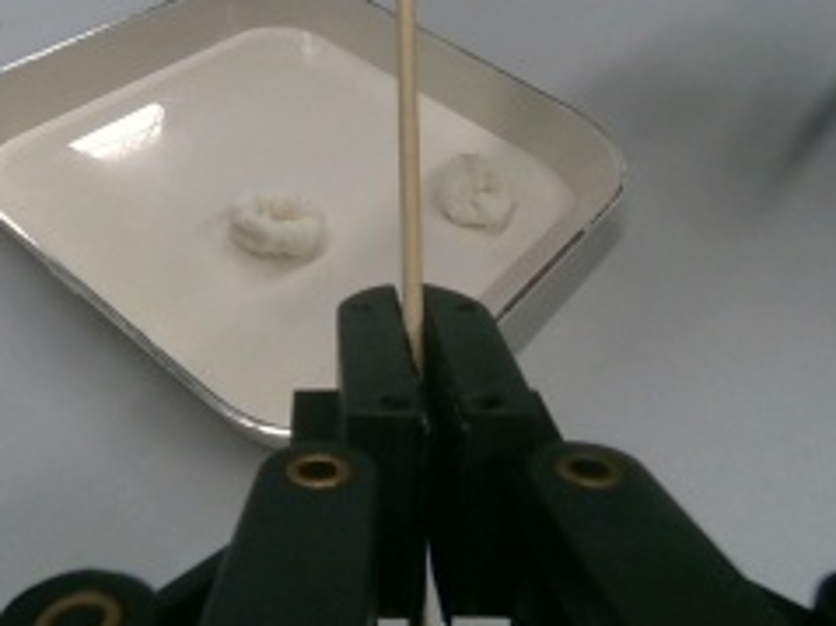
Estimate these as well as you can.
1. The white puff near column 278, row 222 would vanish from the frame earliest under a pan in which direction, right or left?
right
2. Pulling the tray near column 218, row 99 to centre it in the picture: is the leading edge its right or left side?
right
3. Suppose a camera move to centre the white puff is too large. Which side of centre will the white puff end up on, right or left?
right
